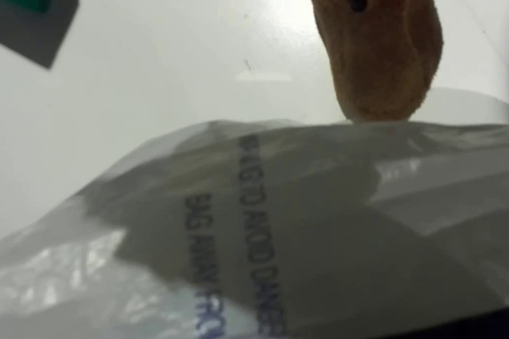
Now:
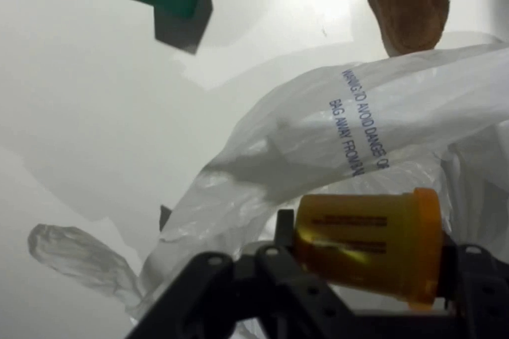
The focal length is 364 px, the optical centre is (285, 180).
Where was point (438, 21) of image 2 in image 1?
[421, 74]
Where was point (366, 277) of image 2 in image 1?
moved
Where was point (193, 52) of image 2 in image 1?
[47, 66]
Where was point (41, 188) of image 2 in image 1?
out of view
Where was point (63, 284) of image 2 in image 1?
out of view
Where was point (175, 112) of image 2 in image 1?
[19, 152]
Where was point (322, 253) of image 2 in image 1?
out of view
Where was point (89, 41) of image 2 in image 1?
out of view
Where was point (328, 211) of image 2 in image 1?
out of view
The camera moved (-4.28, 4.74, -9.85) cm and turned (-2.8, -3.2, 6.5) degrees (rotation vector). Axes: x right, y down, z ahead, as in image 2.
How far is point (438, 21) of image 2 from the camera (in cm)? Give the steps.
In image 1: (421, 74)
Lens distortion: small
Corrected for the turn = (421, 74) rotated by (2.8, 3.2, -6.5) degrees = (433, 35)
Shift in y = 35 - 21 = 14 px
Pixels from centre = 35 - 180 = -145 px
Depth = (focal length * move down - pixels from centre * move ahead) / shift = (364 * 4.74 - (-145) * (-9.85)) / 14 = (1725.36 - 1428.25) / 14 = 297.11 / 14 = 21.2 cm
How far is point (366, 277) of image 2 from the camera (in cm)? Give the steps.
In image 1: it moved, so can't triangulate
Depth: about 14.0 cm
